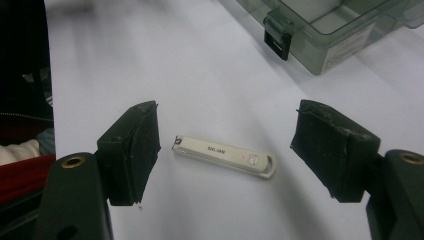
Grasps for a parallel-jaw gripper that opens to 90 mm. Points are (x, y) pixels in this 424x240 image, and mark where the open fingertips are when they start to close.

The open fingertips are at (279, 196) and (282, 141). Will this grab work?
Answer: No

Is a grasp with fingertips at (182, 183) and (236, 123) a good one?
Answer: Yes

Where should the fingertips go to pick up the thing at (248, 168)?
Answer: [[215, 182], [227, 132]]

